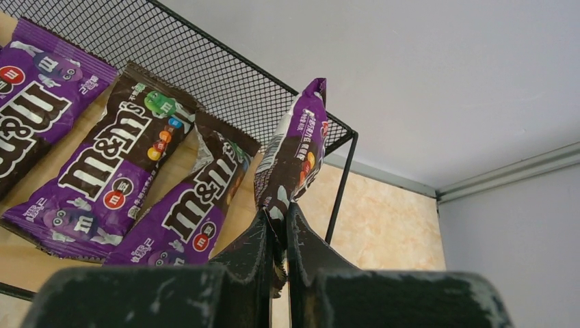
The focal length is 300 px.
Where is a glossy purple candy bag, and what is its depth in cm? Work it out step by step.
Pixel: (75, 218)
Opposite edges: (43, 250), (177, 89)
Apparent size = sqrt((177 - 43)^2 + (250 - 89)^2) = 209 px
True size ≈ 12.7 cm
Distance = focal length * true size / apparent size = 300 * 12.7 / 209 = 18.2 cm
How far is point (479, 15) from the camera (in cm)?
29.8
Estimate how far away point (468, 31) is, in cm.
31.5
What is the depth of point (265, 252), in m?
0.085
